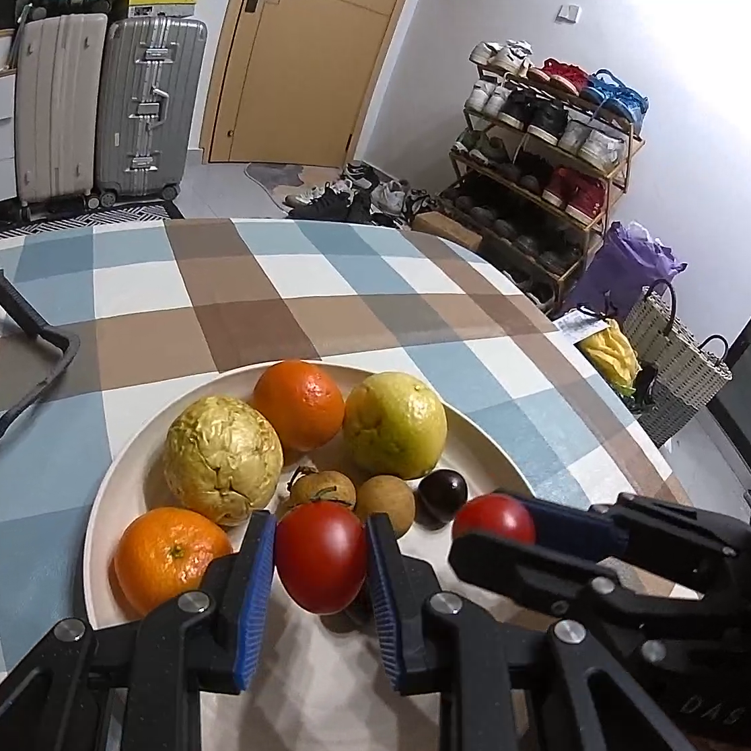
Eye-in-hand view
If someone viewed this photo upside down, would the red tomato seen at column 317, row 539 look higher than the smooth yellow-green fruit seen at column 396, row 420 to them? yes
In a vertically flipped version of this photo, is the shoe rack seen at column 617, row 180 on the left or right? right
